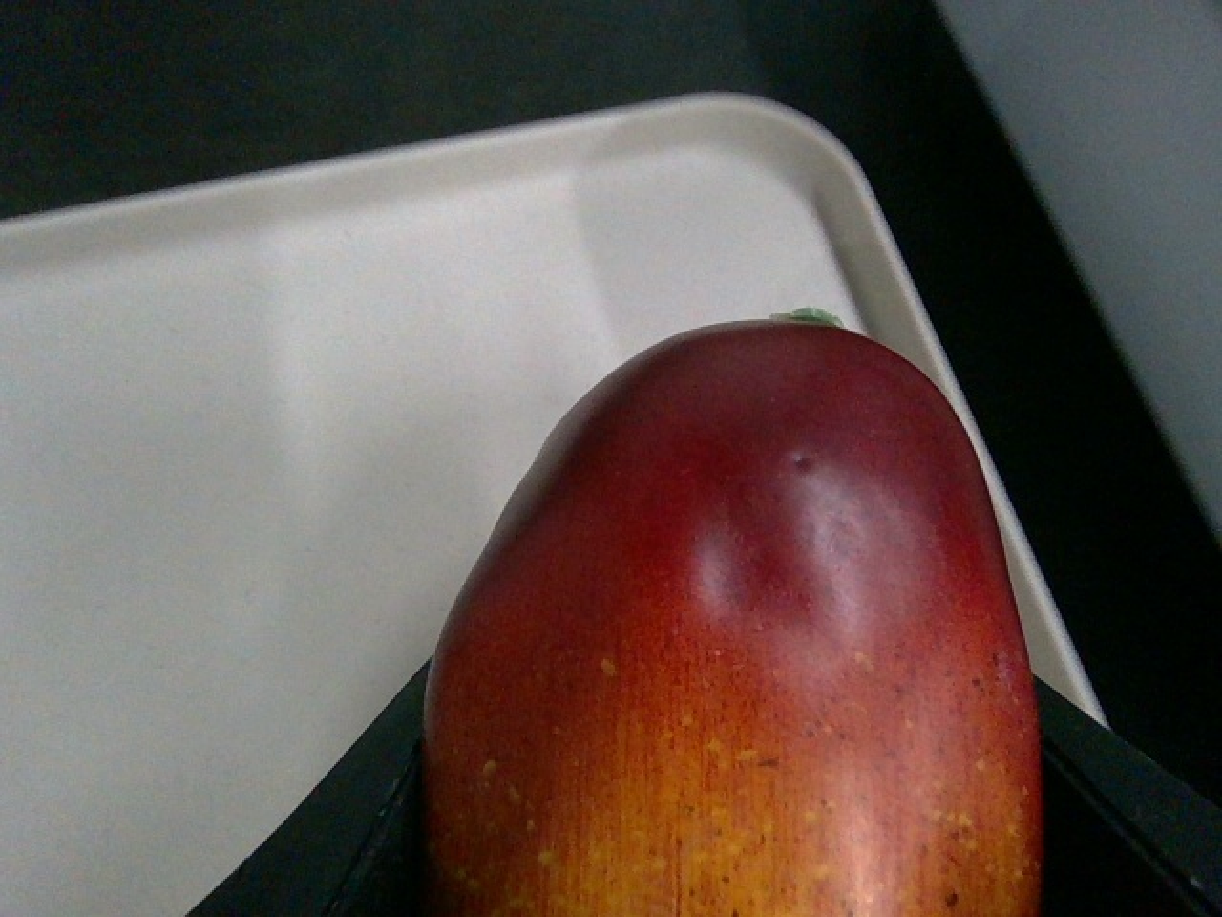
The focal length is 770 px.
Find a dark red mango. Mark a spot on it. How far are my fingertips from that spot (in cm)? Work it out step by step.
Where the fingertips would meet: at (696, 649), depth ≈ 10.0 cm
Dark red mango: at (736, 648), depth ≈ 6.4 cm
Ahead = object depth - fingertip depth = 6.4 - 10.0 = -3.6 cm
Right of the fingertips ≈ 0.0 cm
Down from the fingertips ≈ -0.8 cm
Total distance = sqrt(ahead^2 + right^2 + down^2) = sqrt((-3.6)^2 + 0.0^2 + (-0.8)^2) = 3.7 cm
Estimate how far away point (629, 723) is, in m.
0.062
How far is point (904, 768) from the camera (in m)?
0.063
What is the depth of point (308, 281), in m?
0.178
